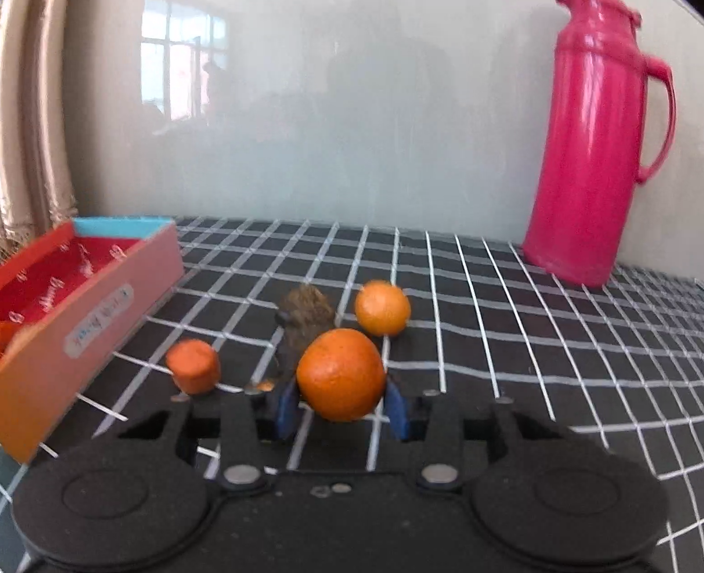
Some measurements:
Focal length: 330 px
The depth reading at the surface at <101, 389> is 17 centimeters.
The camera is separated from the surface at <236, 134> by 43 centimeters.
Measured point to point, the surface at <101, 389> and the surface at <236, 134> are 39 centimeters apart.
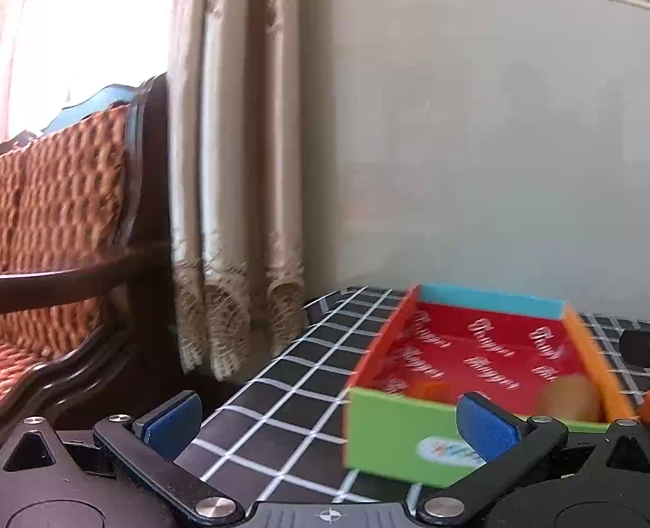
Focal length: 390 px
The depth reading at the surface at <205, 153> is 54 centimeters.
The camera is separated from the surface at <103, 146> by 64 centimeters.
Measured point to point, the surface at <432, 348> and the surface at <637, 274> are 41 centimeters apart.
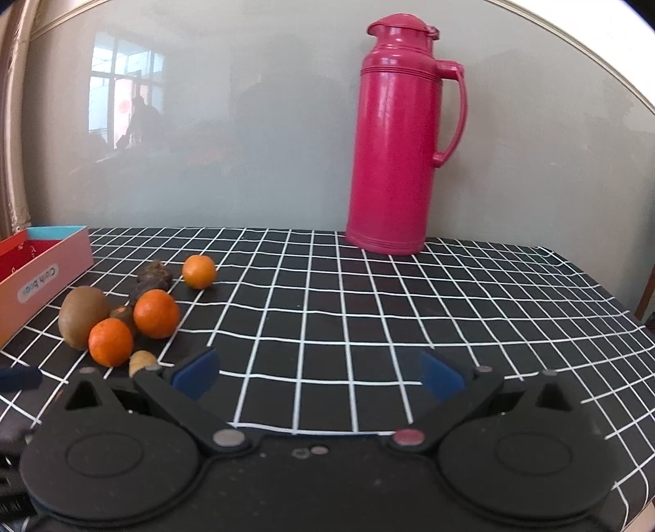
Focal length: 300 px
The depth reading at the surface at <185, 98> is 45 centimeters.
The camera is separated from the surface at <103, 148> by 48 centimeters.
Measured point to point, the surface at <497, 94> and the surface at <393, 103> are 28 centimeters apart.
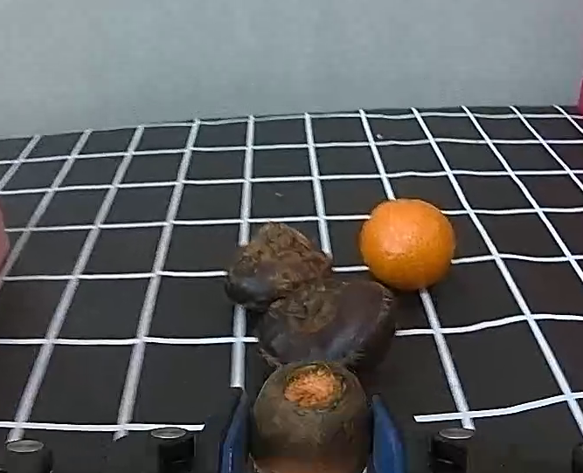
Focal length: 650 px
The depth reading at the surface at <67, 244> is 32 centimeters.
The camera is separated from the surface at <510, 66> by 49 centimeters.
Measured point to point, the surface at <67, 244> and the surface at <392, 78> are 29 centimeters apart.
